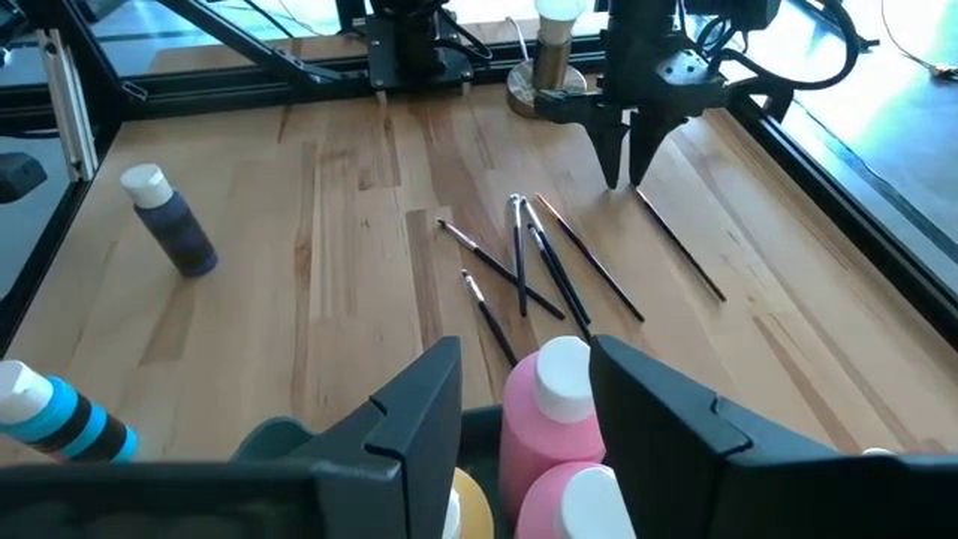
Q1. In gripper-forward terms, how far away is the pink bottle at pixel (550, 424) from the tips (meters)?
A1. 0.057 m or so.

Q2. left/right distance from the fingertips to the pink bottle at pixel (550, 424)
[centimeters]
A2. 1.3 cm right, more or less.

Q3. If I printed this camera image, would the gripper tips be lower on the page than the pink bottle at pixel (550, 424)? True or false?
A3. False.

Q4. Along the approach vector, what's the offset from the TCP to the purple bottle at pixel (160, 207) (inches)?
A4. I'd say 10.3 in.

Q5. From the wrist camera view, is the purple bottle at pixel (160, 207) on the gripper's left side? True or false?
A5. true

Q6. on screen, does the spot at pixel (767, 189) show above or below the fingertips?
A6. In the photo, the spot at pixel (767, 189) is above the fingertips.

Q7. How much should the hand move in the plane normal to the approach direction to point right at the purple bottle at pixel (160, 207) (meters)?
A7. The gripper should go 0.260 m left and 0.028 m down.

